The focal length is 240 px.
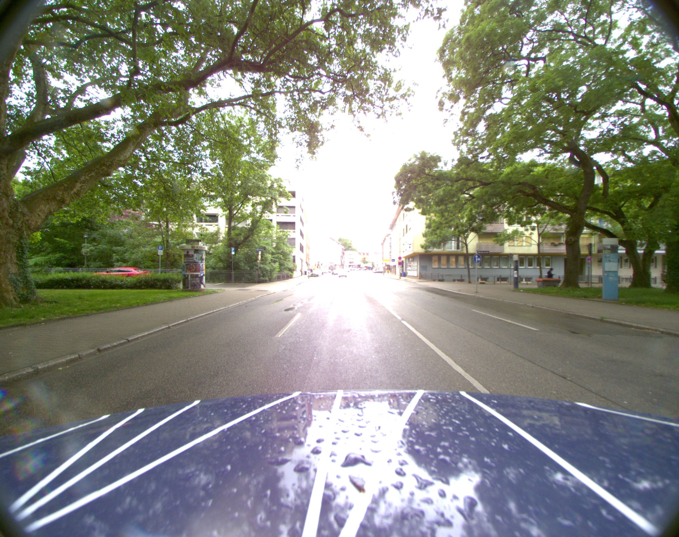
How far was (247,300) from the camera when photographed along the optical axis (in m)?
12.7

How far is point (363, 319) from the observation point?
25.4ft

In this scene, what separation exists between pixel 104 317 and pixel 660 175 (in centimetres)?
2470

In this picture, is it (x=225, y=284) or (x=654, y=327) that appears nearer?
(x=654, y=327)

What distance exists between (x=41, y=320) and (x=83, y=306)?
2006 mm

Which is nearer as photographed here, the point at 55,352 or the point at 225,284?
the point at 55,352

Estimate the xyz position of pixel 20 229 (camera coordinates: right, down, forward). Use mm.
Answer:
(-9656, -1255, 7190)

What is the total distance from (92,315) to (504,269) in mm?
41984

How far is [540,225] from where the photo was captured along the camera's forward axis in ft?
93.9

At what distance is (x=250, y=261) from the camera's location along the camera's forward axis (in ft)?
84.4

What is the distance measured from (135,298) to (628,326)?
1825 cm

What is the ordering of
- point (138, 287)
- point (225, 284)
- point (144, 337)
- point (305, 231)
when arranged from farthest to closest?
point (305, 231) → point (225, 284) → point (138, 287) → point (144, 337)

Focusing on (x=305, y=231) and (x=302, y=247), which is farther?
(x=305, y=231)

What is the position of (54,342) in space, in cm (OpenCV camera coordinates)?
(-639, 159, 533)

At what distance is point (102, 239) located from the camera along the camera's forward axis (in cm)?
2499

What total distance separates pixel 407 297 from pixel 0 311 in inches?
598

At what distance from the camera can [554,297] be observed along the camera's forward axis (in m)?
12.8

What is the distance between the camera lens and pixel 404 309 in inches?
374

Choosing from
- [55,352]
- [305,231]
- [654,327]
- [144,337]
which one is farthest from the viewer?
[305,231]

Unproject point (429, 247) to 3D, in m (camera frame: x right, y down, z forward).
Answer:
(10.74, -2.87, 28.84)

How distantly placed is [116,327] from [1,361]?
2.51 m

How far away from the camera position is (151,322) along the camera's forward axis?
747cm

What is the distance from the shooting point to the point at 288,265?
33114mm
